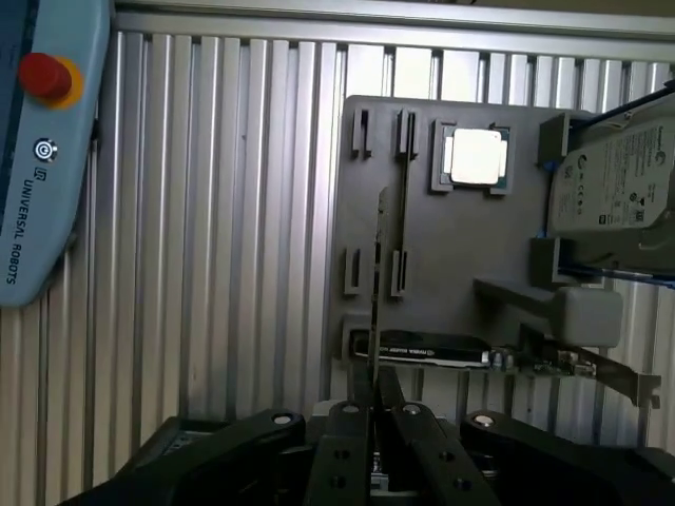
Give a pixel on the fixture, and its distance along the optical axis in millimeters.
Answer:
(443, 265), 339 millimeters

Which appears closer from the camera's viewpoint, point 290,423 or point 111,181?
point 290,423

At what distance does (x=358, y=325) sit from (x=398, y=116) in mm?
169

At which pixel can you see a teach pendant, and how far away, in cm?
(42, 138), 29.6 cm

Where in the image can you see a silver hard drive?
[617,179]

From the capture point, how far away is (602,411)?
358mm

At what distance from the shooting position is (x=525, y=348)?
33.6 cm

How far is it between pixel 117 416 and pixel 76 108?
248mm

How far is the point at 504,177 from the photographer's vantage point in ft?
1.07

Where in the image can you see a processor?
[475, 157]

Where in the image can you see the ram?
[377, 286]

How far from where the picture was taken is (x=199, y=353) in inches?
13.68

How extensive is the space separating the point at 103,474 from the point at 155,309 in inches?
5.91

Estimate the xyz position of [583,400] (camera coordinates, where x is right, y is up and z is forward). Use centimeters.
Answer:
(21.5, -12.4, 35.7)

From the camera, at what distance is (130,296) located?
0.34 metres

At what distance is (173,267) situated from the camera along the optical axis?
34.4 centimetres

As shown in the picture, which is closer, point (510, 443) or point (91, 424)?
point (510, 443)

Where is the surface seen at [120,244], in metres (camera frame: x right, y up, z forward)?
(-0.179, 0.012, 0.343)

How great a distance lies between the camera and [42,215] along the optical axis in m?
0.30

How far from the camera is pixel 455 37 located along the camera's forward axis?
0.34 metres

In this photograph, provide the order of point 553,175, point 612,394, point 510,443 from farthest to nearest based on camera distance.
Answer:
point 612,394 > point 553,175 > point 510,443

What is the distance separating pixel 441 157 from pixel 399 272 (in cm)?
9.7
